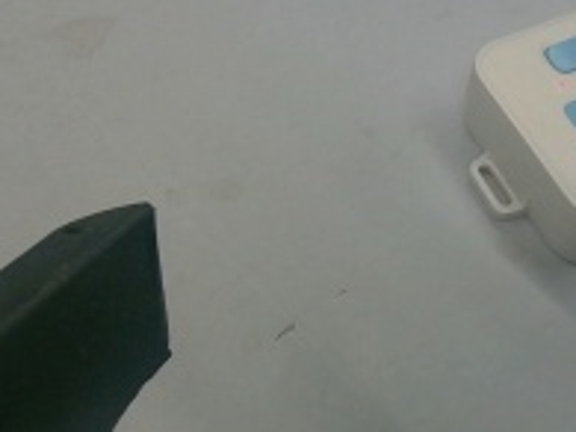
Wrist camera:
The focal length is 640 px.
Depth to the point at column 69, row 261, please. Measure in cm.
~7.9cm
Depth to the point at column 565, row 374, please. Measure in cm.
~16.6cm
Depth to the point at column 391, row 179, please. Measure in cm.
~20.3cm
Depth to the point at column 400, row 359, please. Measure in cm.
~17.4cm
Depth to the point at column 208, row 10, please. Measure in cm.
~24.9cm
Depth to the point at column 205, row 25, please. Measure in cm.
~24.5cm
